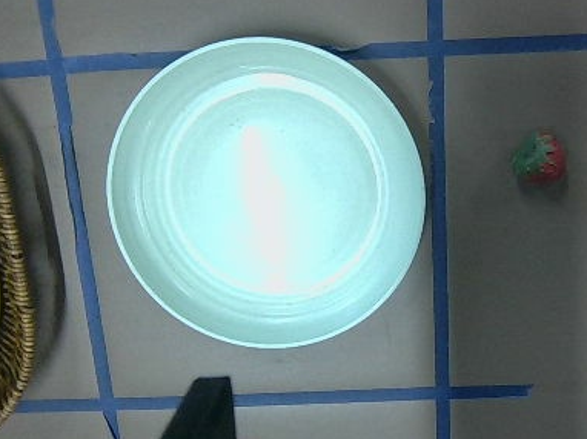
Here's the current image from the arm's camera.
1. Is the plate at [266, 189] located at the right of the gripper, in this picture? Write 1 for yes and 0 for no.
0
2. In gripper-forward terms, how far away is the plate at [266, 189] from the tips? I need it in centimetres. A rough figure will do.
31 centimetres.
